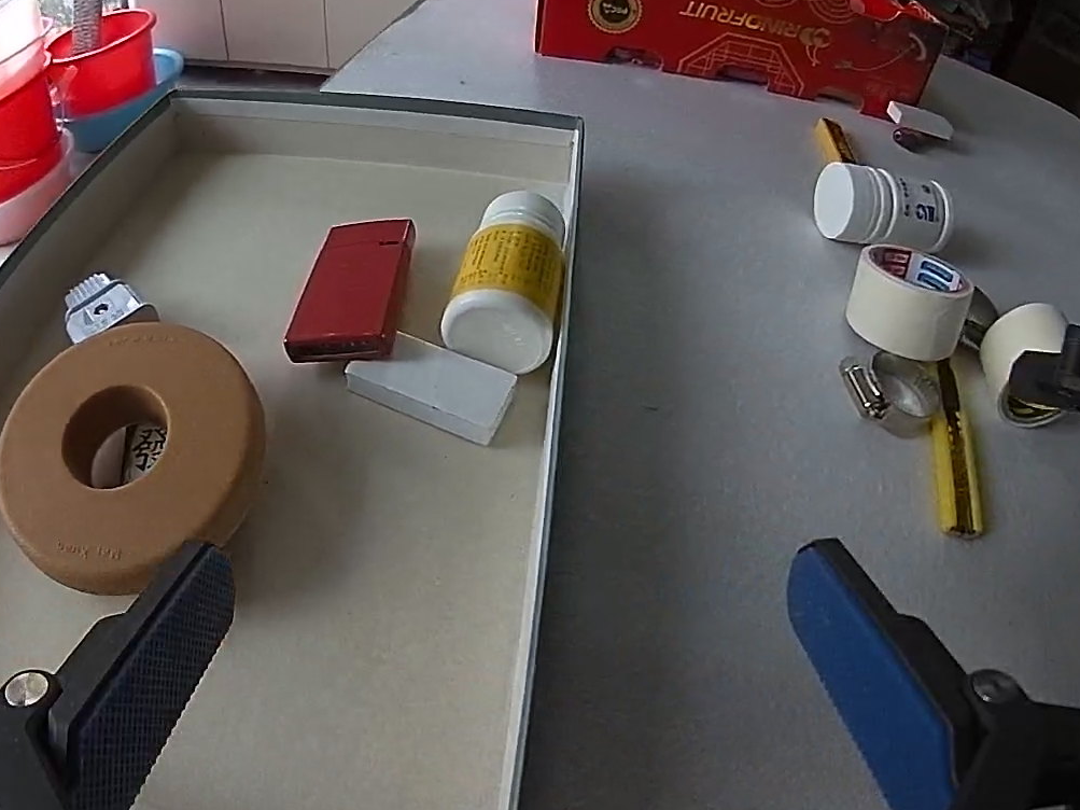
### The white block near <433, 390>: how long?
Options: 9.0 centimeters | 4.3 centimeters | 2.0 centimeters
4.3 centimeters

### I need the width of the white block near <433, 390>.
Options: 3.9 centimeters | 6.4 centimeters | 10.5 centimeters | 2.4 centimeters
2.4 centimeters

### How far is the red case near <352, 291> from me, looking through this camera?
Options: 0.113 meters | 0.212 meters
0.212 meters

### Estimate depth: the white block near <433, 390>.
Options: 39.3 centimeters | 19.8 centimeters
19.8 centimeters

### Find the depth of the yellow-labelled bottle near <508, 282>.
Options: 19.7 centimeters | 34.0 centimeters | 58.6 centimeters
19.7 centimeters

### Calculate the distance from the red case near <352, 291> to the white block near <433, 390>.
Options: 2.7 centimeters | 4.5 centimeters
4.5 centimeters

